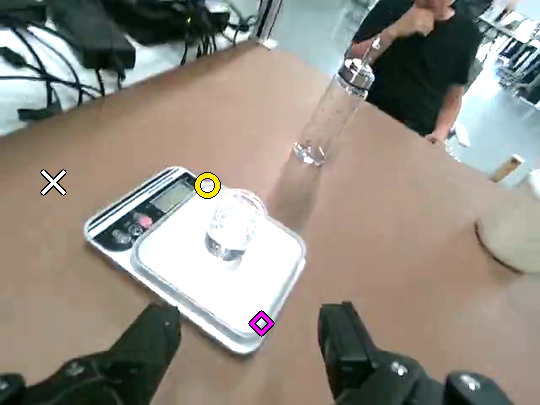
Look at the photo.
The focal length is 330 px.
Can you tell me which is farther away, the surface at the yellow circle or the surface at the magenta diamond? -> The surface at the yellow circle.
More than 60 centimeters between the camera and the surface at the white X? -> No.
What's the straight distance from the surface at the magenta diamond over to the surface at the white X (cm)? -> 27 centimeters.
